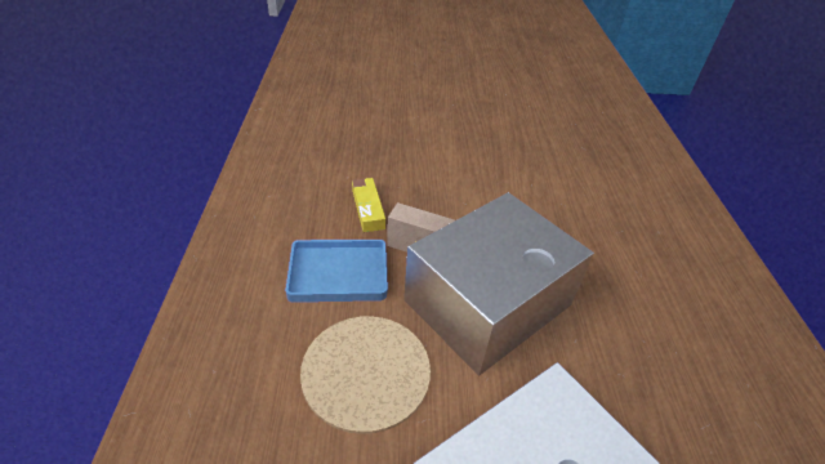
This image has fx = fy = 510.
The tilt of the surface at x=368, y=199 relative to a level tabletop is 0°.
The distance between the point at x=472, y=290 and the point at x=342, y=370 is 116 mm.
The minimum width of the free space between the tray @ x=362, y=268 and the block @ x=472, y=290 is 15 mm.
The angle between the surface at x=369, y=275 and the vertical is 90°.
